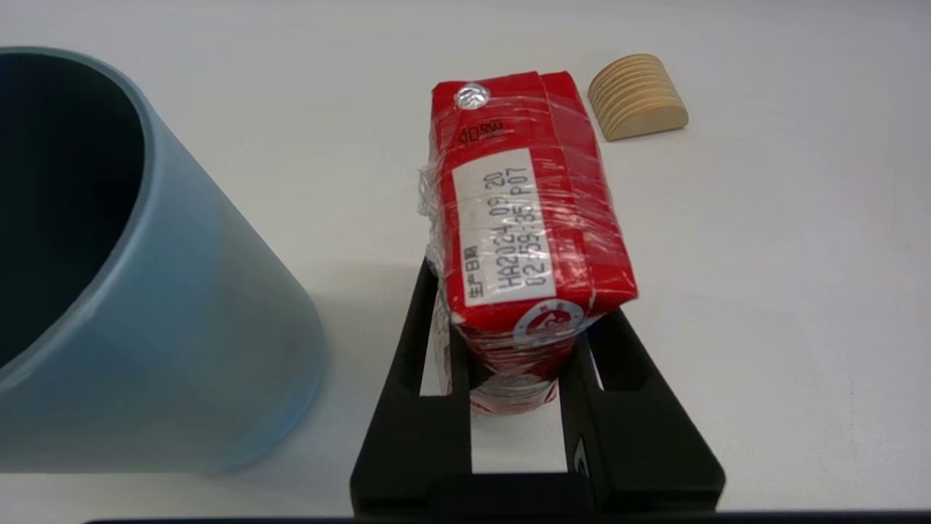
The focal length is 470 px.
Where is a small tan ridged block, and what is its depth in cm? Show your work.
Pixel: (639, 98)
Edges: (619, 58), (649, 135)
Size in pixels = √((649 - 619)² + (135 - 58)²) = 83 px
Actual size ≈ 3.7 cm
Distance from the camera = focal length · actual size / size in pixels = 470 · 3.7 / 83 = 21.0 cm
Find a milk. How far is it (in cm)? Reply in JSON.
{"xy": [527, 219], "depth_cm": 7.3}
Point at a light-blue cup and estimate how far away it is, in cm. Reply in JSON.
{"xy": [146, 291], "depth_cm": 7.3}
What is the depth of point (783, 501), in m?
0.147
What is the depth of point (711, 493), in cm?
6.1
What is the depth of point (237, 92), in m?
0.229
